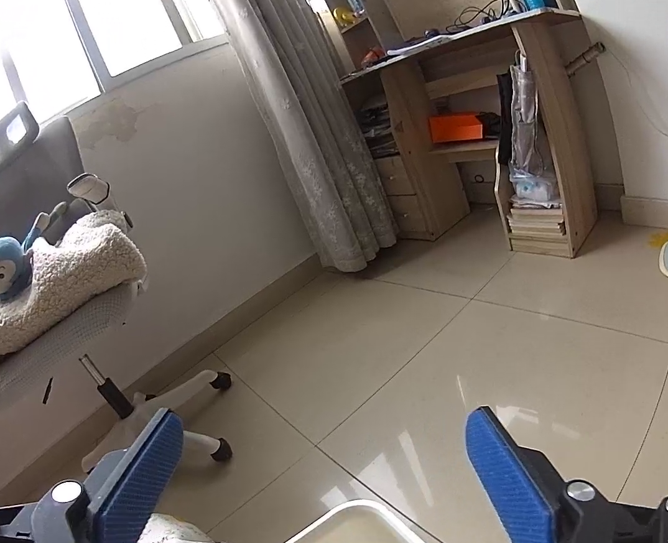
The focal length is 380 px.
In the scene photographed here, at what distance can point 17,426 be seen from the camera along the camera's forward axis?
96.3 centimetres

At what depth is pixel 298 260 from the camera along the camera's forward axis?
1.59 meters

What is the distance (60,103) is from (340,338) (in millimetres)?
1300

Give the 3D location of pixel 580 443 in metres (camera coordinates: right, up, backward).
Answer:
(0.433, -0.285, -0.515)

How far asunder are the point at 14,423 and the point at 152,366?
625 mm

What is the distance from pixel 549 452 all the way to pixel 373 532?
39.3 cm

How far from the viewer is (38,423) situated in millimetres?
1018

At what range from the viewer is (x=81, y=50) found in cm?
101.8

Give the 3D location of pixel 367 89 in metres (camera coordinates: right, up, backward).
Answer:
(0.132, 0.723, -1.400)

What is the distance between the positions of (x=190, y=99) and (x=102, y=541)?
1500 mm

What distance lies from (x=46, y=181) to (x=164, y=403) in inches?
29.89

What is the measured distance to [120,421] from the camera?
0.88 meters

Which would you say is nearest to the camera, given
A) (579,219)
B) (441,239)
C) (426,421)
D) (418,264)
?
(426,421)

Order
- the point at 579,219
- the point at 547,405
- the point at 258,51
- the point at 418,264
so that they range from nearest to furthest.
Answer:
the point at 547,405, the point at 579,219, the point at 258,51, the point at 418,264

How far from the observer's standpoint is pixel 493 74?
113.6 cm

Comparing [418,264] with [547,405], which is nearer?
[547,405]

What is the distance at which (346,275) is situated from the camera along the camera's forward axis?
4.957 feet

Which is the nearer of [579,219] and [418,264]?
[579,219]

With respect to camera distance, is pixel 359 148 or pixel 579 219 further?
pixel 359 148

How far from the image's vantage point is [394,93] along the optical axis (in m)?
1.31

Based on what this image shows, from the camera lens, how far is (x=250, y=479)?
75.3 centimetres

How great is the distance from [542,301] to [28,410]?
67.34 inches

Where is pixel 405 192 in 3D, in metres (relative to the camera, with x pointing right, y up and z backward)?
(0.275, 0.306, -1.440)
